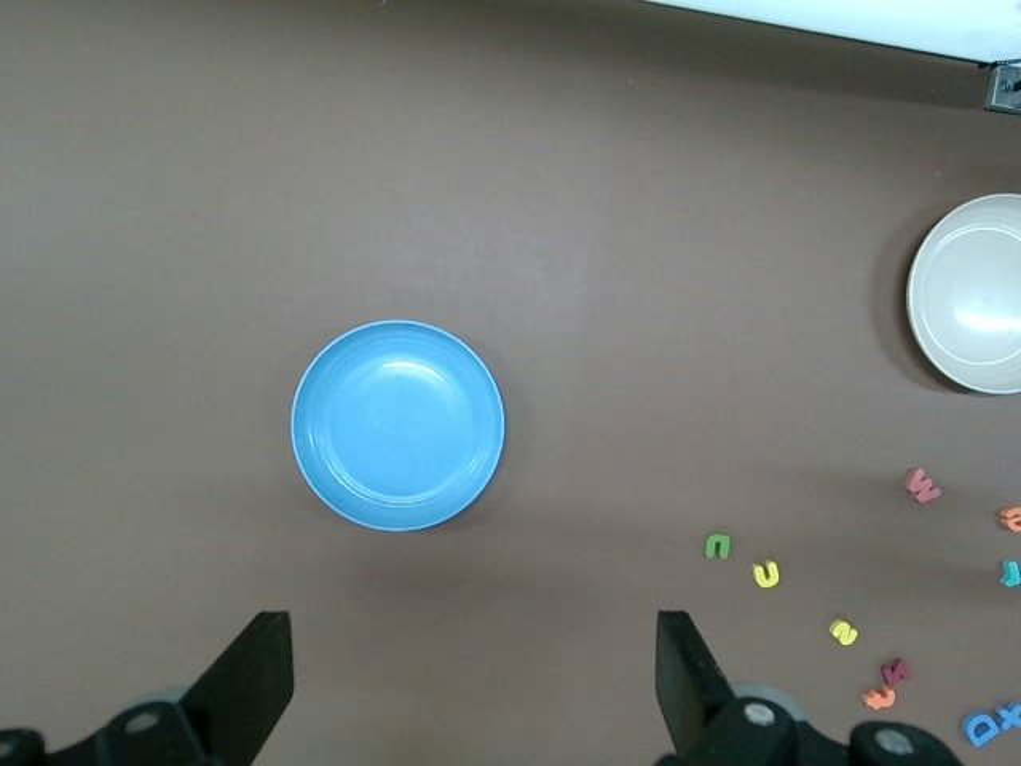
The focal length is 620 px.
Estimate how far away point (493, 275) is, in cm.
60.0
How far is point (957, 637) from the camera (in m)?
0.644
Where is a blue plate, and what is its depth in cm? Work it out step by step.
Pixel: (399, 407)
Edge pixels: (292, 426), (503, 426)
Size in pixels = 503 − 292 = 211 px
Physical size ≈ 19.7 cm
Depth = focal length × physical size ÷ size in pixels = 620 × 19.7 ÷ 211 = 57.9 cm
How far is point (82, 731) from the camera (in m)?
0.597
